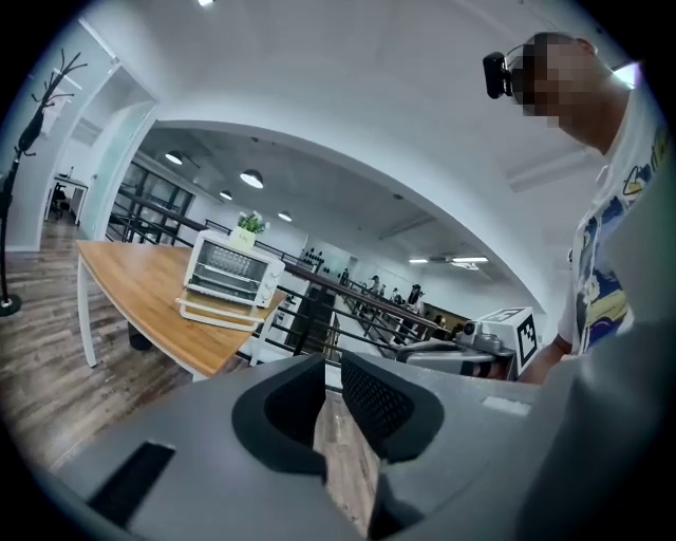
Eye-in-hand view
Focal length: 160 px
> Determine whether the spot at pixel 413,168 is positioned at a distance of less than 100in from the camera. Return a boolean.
True
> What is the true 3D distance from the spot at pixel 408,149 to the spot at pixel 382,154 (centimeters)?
33.9cm
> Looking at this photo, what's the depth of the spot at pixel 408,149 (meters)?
1.444m
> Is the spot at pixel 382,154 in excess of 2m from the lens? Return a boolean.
False
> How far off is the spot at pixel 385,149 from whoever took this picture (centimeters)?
143.0cm
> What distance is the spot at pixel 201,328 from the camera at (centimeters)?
43.2cm
